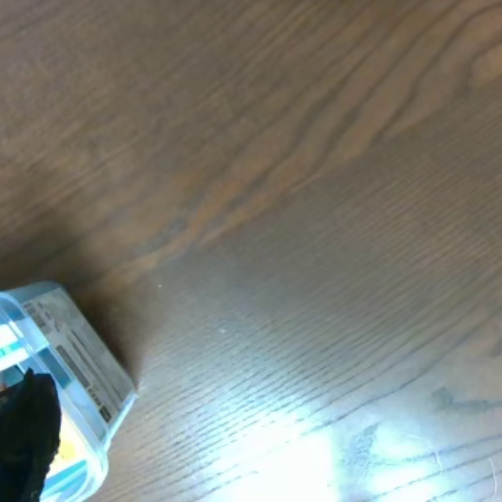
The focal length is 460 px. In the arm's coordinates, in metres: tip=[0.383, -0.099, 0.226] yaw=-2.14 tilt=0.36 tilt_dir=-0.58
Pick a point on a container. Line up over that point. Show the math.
Container: pixel (31, 310)
Spot straight below the gripper: (283, 273)
Offset right in the image ≈ -0.153 m
Offset up in the image ≈ -0.017 m
Image right, in the arm's axes = (cos(yaw), sin(yaw)) = (cos(-2.14), sin(-2.14)) = (-0.539, -0.842)
Image up, in the arm's axes = (-sin(yaw), cos(yaw)) = (0.842, -0.539)
Move = offset right × image right + offset up × image up = -0.153 × (-0.539, -0.842) + (-0.017) × (0.842, -0.539) = (0.068, 0.138) m
New position = tip + move = (0.383, -0.099) + (0.068, 0.138) = (0.451, 0.039) m
Distance to move = √(0.068² + 0.138²) = 0.154 m
Lined up before the move (within 0.02 m)? 0.154 ≥ 0.02, so no
